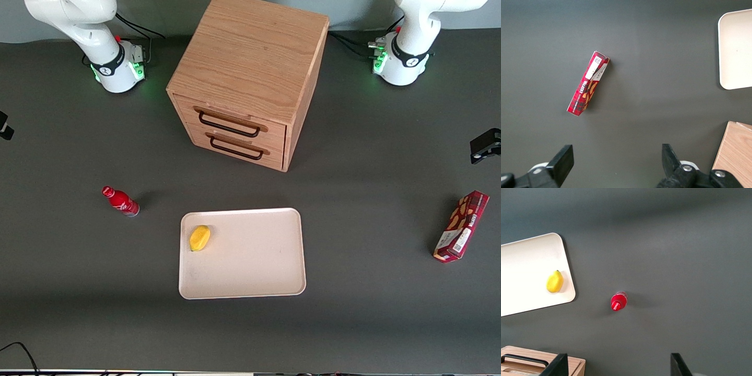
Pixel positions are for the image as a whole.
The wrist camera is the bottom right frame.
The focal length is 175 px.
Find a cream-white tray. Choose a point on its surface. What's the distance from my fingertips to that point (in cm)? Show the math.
Where the fingertips would meet: at (617, 356), depth ≈ 15.5 cm
Cream-white tray: at (513, 274), depth ≈ 66.7 cm
Forward = object depth - fingertip depth = 66.7 - 15.5 = 51.2 cm
Right of the fingertips ≈ -43.2 cm
Down from the fingertips ≈ -13.9 cm
Straight-line distance = sqrt(forward^2 + right^2 + down^2) = sqrt(51.2^2 + (-43.2)^2 + (-13.9)^2) = 68.4 cm
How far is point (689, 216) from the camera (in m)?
0.624
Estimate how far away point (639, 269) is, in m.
0.655
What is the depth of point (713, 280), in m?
0.655
